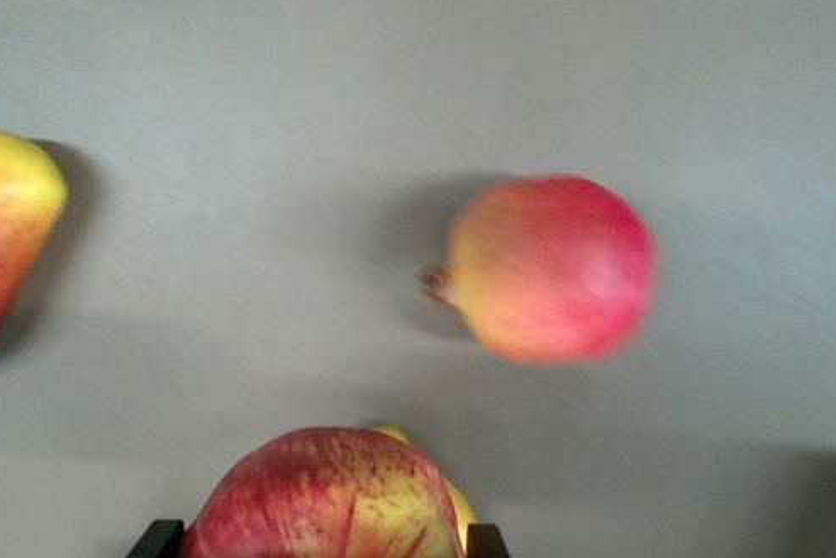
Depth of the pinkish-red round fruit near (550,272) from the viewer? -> approx. 22.5 cm
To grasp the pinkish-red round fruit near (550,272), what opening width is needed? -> approx. 7.8 cm
